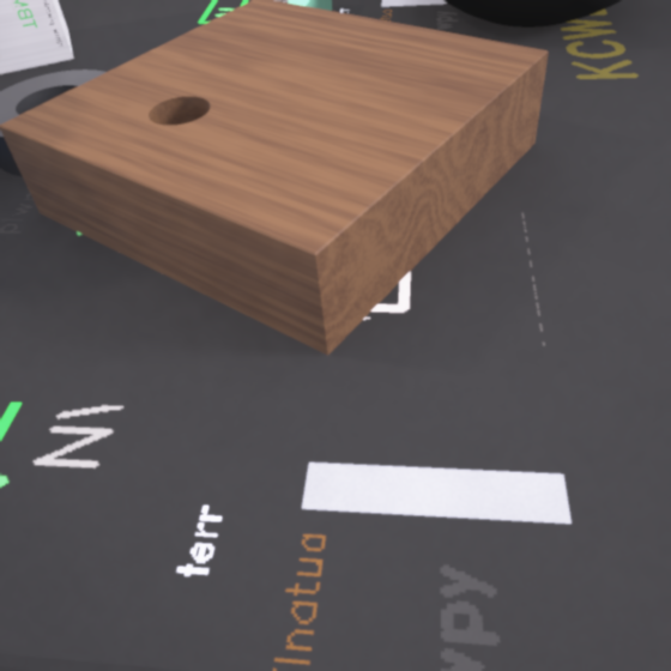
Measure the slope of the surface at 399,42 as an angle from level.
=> 0°.
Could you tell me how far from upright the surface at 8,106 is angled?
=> 90°.
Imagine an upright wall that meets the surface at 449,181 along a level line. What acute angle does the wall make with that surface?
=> 0°.
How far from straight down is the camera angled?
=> 45°.
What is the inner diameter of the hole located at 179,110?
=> 2.2 centimeters.
